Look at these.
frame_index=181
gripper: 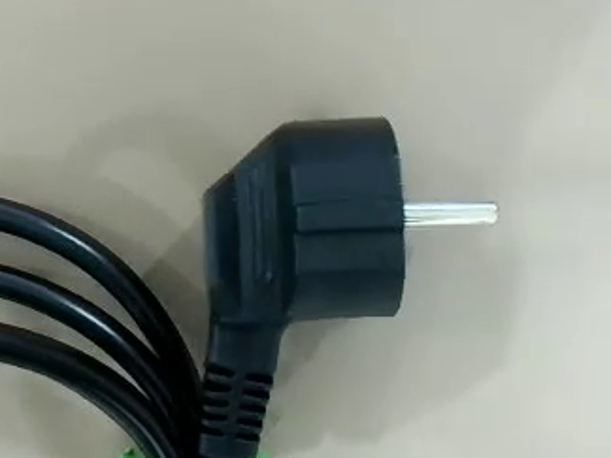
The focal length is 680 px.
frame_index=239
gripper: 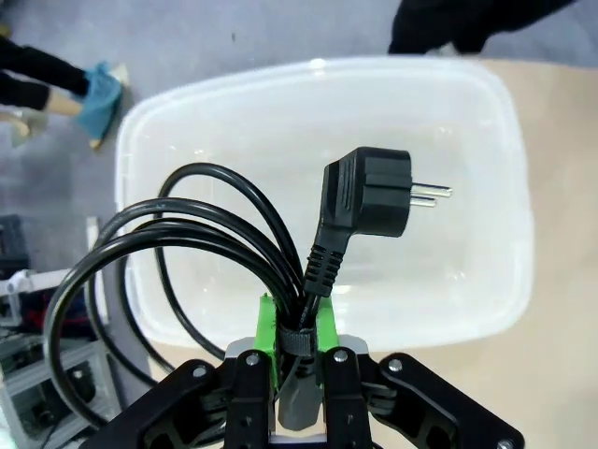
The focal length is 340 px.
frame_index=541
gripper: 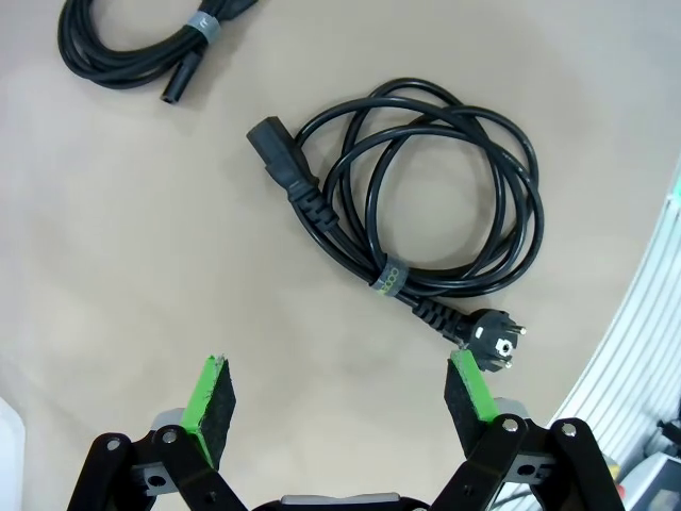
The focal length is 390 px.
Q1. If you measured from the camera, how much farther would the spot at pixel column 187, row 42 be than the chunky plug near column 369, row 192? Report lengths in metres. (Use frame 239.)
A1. approximately 1.206 metres

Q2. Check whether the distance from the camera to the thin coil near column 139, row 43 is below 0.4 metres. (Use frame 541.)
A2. yes

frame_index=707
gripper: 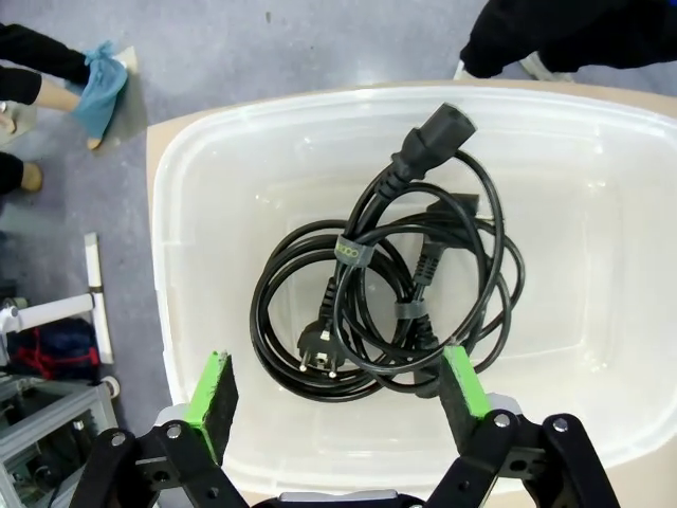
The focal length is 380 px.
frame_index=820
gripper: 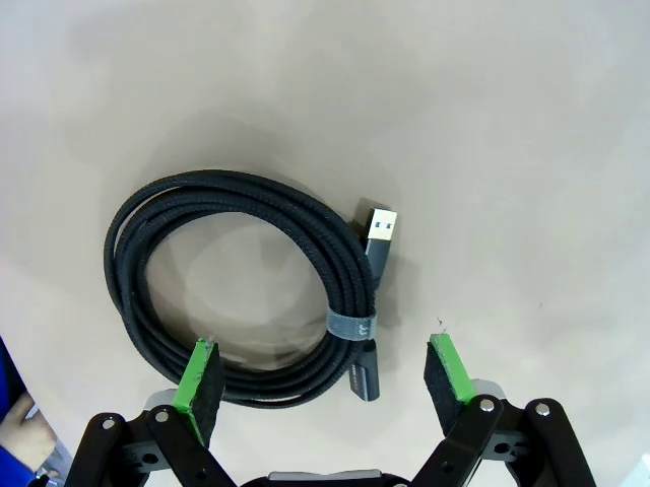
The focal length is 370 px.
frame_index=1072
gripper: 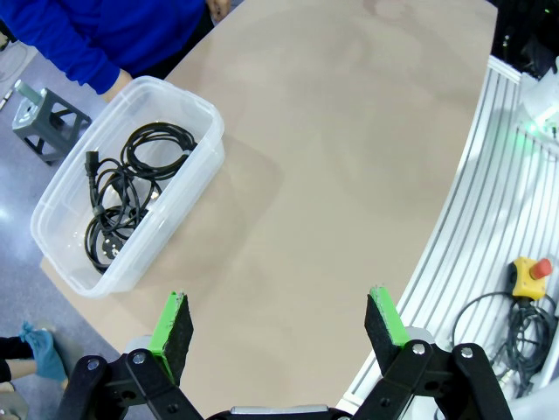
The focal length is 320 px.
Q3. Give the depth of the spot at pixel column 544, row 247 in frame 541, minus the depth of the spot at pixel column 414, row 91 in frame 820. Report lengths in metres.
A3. 0.096 metres

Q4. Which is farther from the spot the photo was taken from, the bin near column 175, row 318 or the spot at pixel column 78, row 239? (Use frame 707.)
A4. the spot at pixel column 78, row 239

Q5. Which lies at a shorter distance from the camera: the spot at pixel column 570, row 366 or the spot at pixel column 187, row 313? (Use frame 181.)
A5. the spot at pixel column 187, row 313

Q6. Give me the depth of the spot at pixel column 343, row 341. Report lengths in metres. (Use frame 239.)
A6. approximately 0.119 metres

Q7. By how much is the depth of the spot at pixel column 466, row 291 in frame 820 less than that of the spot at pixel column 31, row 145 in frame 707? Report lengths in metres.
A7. 1.157 metres

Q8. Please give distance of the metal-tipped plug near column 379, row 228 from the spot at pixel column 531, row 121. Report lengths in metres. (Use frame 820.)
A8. approximately 0.081 metres

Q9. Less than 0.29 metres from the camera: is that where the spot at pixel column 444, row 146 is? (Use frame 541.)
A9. yes

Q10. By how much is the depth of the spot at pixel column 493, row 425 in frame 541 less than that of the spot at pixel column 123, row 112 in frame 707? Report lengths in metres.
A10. 1.154 metres

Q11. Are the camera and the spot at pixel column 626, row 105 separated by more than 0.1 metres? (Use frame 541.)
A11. yes

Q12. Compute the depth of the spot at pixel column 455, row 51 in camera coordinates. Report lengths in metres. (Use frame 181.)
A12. approximately 0.147 metres

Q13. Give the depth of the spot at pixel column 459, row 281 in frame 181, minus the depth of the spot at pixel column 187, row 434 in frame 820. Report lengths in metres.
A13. 0.071 metres

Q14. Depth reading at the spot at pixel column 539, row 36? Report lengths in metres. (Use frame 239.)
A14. approximately 1.011 metres

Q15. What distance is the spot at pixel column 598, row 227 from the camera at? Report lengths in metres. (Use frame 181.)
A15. approximately 0.162 metres

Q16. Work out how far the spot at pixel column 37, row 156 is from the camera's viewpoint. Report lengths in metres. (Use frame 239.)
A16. approximately 1.492 metres

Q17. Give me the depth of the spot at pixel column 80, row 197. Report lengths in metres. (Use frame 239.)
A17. approximately 1.436 metres

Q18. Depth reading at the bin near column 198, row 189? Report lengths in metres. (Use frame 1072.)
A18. approximately 0.492 metres

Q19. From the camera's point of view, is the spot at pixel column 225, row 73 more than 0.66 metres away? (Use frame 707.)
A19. yes

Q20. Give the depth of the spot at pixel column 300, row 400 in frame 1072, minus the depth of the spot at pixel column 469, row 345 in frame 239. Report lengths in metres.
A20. 0.076 metres

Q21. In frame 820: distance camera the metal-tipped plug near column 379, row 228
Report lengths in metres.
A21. approximately 0.145 metres

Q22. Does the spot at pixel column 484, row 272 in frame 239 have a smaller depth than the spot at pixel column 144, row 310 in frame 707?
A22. yes

